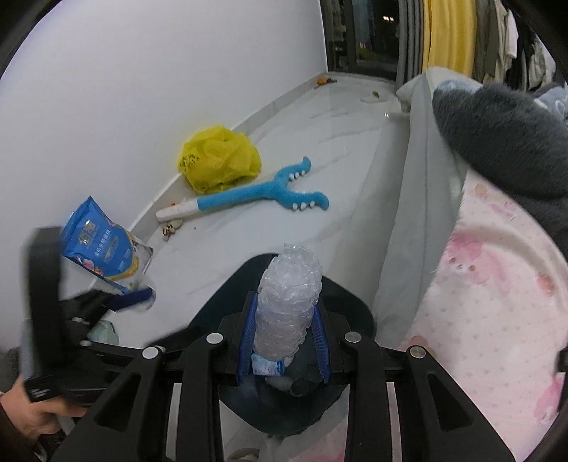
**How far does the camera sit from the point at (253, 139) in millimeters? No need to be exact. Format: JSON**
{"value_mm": 1080}

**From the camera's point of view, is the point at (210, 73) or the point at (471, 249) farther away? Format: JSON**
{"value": "point at (210, 73)"}

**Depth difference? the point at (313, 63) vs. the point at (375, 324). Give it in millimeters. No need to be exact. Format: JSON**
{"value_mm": 1159}

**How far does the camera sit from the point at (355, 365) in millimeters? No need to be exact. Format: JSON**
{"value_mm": 64}

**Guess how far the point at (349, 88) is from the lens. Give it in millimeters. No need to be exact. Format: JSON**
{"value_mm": 1435}

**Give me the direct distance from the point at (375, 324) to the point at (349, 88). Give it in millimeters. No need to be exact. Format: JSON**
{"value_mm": 1861}

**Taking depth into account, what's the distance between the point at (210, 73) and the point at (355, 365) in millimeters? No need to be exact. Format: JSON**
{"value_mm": 1091}

